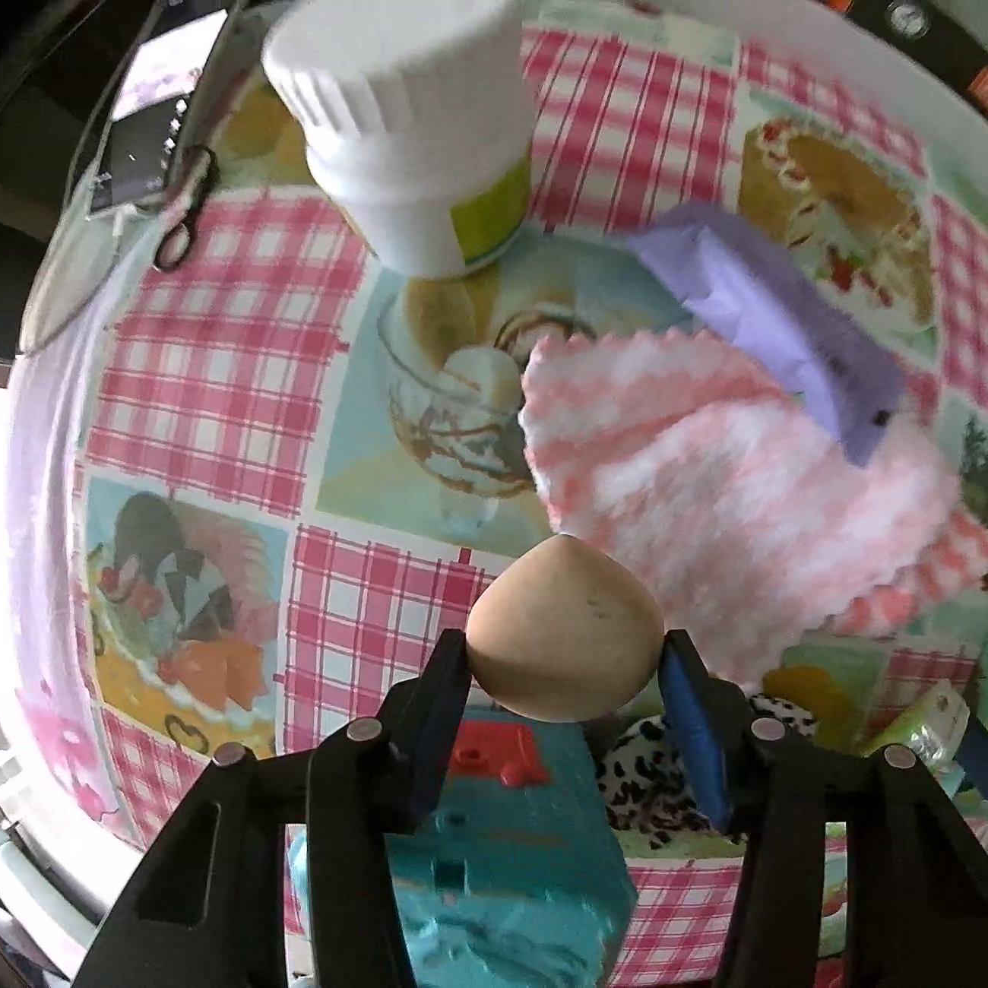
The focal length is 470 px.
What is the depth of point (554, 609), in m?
0.102
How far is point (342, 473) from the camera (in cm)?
14.4
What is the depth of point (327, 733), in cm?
15.0
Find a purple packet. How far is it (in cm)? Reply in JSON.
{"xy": [776, 312], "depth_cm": 10.8}
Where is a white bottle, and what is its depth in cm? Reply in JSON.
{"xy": [411, 153], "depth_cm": 6.9}
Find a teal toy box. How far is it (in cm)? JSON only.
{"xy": [510, 859], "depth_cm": 7.6}
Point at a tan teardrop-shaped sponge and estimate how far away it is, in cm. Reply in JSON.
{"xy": [563, 631], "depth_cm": 10.1}
